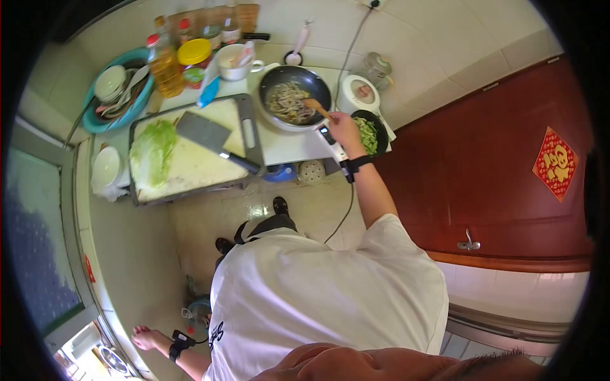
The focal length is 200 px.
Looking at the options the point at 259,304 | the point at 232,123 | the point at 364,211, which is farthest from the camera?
the point at 232,123

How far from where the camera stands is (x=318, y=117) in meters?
0.72

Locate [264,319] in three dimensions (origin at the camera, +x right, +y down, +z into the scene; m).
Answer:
(-0.052, 0.177, 0.230)

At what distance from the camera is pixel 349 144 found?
502 mm

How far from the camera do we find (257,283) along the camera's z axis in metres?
0.30

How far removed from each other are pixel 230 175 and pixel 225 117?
18.0 cm

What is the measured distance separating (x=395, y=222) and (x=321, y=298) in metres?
0.25

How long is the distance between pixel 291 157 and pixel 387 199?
0.46 m

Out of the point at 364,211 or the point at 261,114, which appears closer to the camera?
the point at 364,211

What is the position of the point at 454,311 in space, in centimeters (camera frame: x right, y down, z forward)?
(78.5, 60.2, 62.5)

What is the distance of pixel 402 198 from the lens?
1.09 metres

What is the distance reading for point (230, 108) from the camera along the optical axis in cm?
52.6

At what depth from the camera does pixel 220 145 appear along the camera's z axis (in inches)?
20.07

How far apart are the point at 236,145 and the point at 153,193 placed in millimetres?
277

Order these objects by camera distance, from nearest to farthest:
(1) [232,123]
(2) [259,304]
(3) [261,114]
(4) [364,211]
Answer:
(2) [259,304] < (4) [364,211] < (1) [232,123] < (3) [261,114]

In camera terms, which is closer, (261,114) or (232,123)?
(232,123)

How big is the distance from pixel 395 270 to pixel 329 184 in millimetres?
1267

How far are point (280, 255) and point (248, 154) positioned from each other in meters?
0.31

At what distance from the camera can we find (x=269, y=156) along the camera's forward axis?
31.74 inches

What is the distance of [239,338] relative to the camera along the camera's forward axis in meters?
0.21

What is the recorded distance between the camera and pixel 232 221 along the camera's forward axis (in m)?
1.30

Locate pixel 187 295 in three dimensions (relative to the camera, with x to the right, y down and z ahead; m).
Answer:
(-0.772, 0.688, 1.017)
